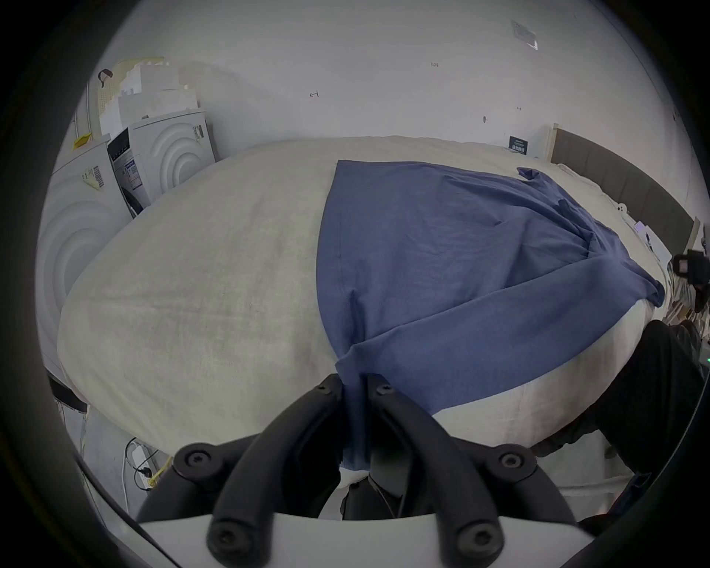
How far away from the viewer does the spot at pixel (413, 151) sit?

49.4 centimeters.

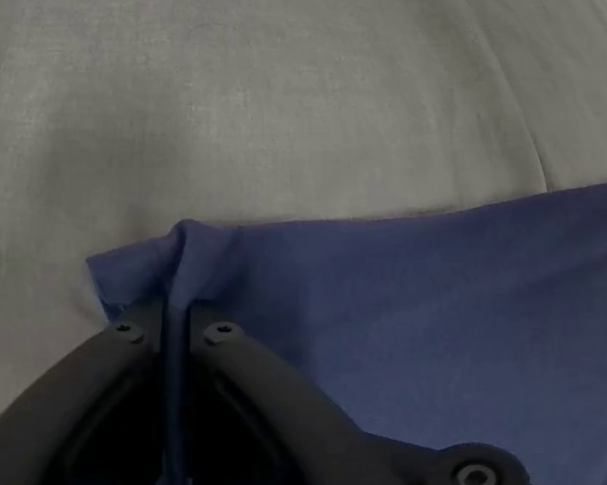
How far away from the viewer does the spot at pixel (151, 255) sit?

10.4 centimeters.

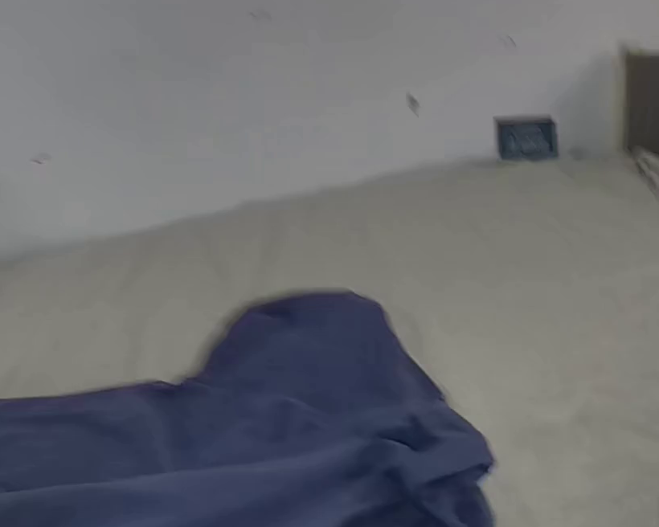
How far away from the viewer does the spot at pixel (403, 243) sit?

62.7 centimeters.

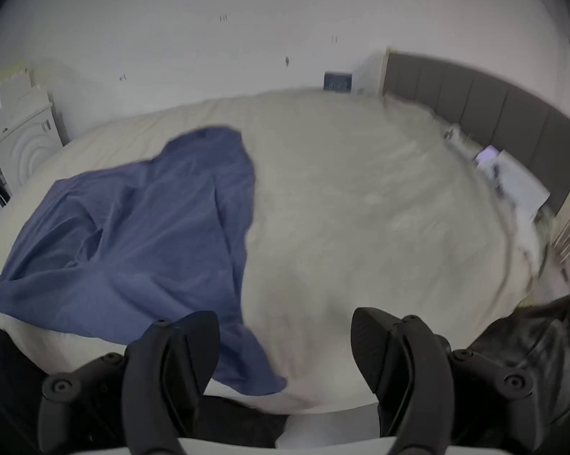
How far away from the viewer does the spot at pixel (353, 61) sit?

91.6 centimeters.

